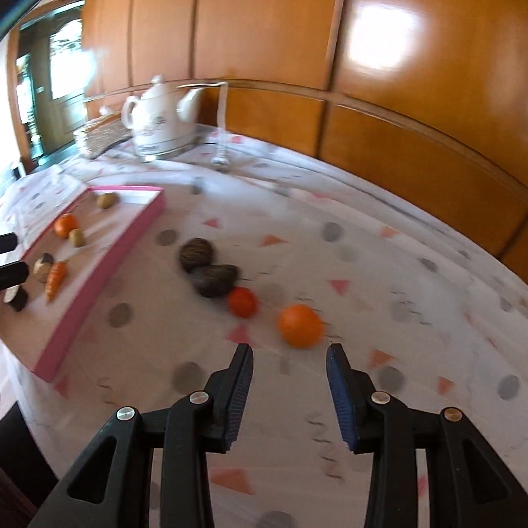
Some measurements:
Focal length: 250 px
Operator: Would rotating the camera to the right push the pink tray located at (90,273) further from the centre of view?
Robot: Yes.
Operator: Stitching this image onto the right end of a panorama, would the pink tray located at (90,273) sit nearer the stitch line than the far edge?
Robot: Yes.
